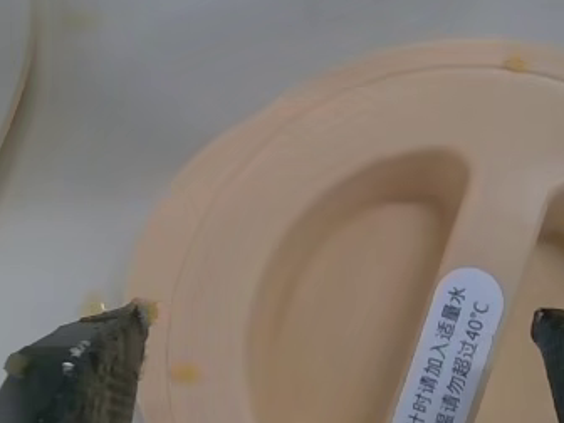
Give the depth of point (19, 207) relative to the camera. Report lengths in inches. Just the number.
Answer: 6.9
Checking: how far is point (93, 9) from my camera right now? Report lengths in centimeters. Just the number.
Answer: 18.4
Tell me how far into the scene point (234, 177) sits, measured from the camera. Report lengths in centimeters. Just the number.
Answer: 14.6
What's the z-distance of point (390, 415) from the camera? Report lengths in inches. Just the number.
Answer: 4.8
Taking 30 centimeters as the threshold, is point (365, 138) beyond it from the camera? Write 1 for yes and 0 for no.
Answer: 0
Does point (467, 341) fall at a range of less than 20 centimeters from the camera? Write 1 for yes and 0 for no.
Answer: 1
